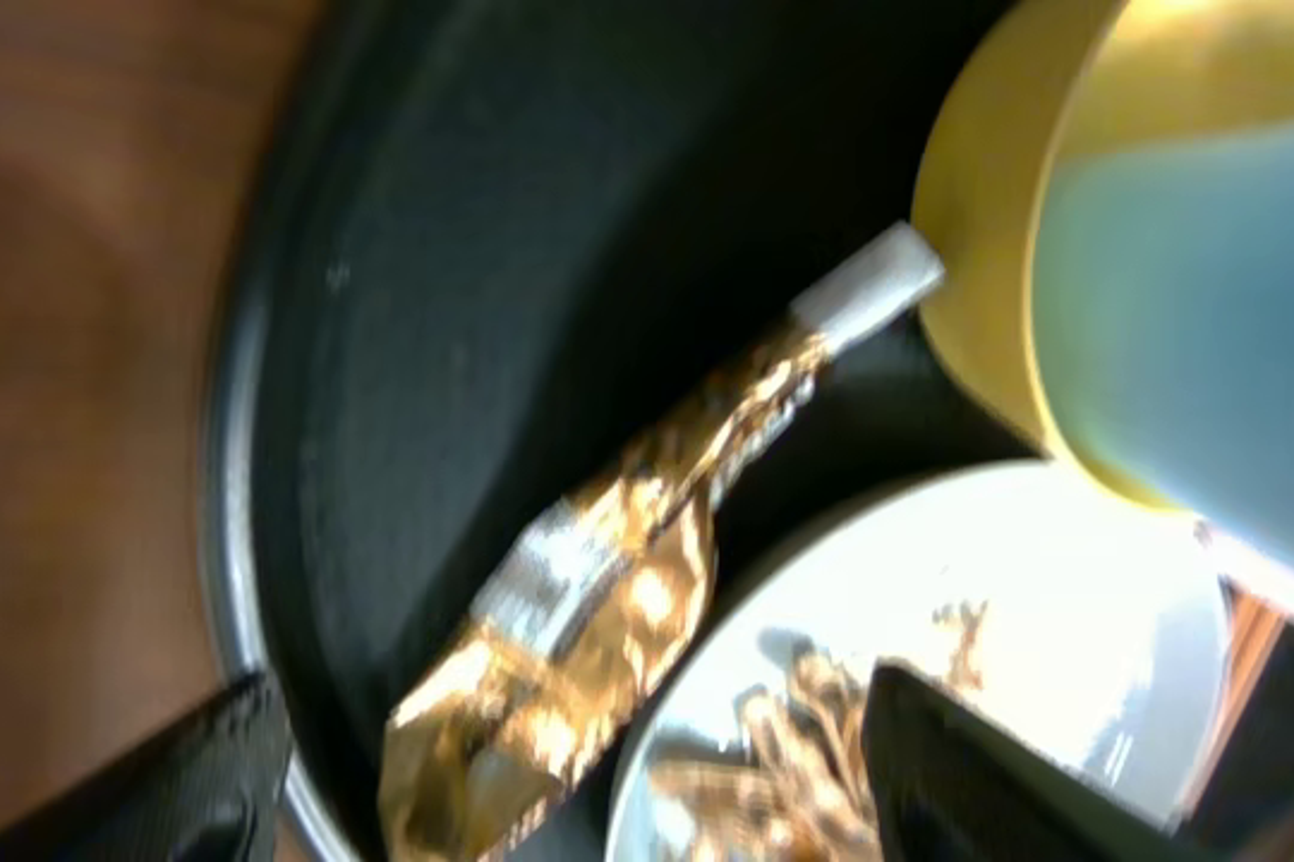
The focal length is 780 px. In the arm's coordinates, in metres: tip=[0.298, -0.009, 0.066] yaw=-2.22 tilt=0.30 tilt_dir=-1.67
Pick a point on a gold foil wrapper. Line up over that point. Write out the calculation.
Gold foil wrapper: at (641, 587)
Where the gripper would land: (488, 494)
Gap right in the image ~ 0.025 m
Gap up in the image ~ -0.011 m
Image right, in the arm's axes = (cos(yaw), sin(yaw)) = (cos(-2.22), sin(-2.22)) = (-0.605, -0.797)
Image up, in the arm's axes = (-sin(yaw), cos(yaw)) = (0.797, -0.605)
Move = gap right * image right + gap up * image up = 0.025 * (-0.605, -0.797) + (-0.011) * (0.797, -0.605) = (-0.024, -0.013) m
Target = tip + move = (0.298, -0.009) + (-0.024, -0.013) = (0.274, -0.022) m
Length of the move = sqrt((-0.024)**2 + (-0.013)**2) = 0.027 m
Lined up before moving (within 0.02 m)? 0.027 >= 0.02, so no
